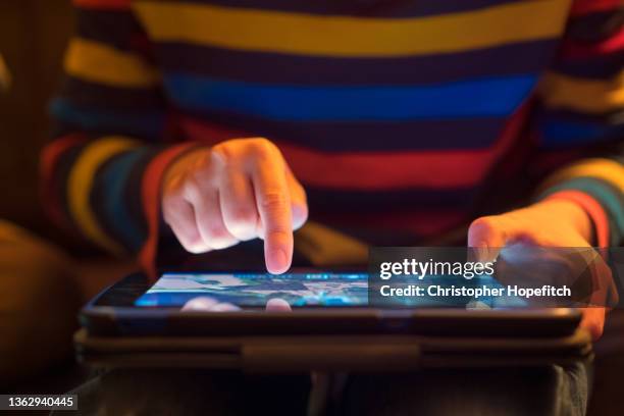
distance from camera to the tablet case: 49.5 centimetres
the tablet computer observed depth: 49.5 centimetres
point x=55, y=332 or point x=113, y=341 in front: point x=113, y=341
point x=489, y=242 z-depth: 53.7 centimetres
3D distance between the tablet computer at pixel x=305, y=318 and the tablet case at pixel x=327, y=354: 2.0 centimetres
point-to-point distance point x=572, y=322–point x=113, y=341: 21.8 centimetres
